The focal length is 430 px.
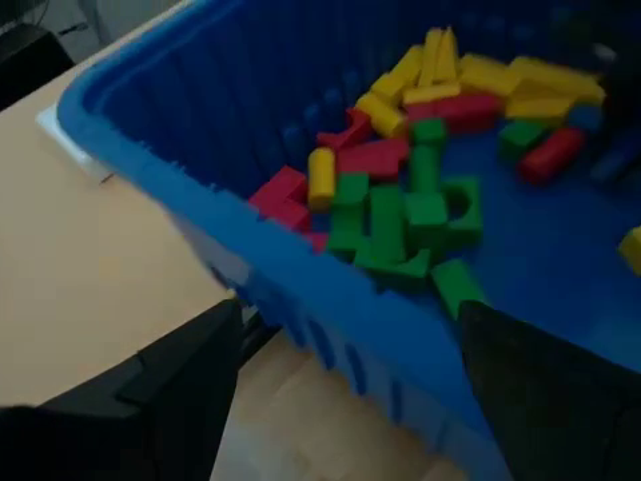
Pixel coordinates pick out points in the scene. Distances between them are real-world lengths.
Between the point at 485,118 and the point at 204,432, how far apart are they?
460 millimetres

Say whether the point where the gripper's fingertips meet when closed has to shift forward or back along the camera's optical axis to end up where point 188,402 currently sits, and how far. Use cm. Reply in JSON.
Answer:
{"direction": "back", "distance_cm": 4.0}

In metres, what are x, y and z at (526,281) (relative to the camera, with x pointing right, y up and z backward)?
(0.176, -0.035, -0.370)

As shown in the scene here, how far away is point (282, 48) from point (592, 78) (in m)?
0.309

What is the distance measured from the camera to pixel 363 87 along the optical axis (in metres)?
0.492

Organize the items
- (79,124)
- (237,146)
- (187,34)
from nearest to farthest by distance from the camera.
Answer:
(79,124) → (187,34) → (237,146)

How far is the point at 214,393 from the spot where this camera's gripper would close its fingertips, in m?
0.041

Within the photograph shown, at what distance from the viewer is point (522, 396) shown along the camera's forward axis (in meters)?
0.080

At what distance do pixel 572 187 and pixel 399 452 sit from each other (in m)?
0.292

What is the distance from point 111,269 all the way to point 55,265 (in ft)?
0.289

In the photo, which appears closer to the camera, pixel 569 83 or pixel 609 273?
pixel 609 273

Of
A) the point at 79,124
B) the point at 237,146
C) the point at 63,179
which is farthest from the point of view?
the point at 63,179

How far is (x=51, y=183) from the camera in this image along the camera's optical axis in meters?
0.639

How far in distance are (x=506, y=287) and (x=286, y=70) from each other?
0.284m

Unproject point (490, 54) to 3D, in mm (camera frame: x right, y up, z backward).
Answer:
(195, 214, -497)

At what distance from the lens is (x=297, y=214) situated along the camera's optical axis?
417 mm

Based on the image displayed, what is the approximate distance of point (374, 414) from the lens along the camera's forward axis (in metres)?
0.337

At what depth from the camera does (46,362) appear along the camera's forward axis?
44.3cm

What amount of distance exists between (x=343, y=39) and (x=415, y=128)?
119mm

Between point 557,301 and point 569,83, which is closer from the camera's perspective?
point 557,301

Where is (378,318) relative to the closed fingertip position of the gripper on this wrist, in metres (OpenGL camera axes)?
(0.012, -0.009, -0.050)

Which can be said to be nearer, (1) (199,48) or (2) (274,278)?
(2) (274,278)

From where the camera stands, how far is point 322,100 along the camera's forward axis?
0.464m

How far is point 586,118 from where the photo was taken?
16.49 inches

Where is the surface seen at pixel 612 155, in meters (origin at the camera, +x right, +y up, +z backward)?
(0.236, 0.069, -0.350)

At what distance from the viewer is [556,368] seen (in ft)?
0.232

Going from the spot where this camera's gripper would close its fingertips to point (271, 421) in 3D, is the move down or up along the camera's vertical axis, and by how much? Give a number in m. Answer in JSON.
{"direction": "down", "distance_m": 0.129}
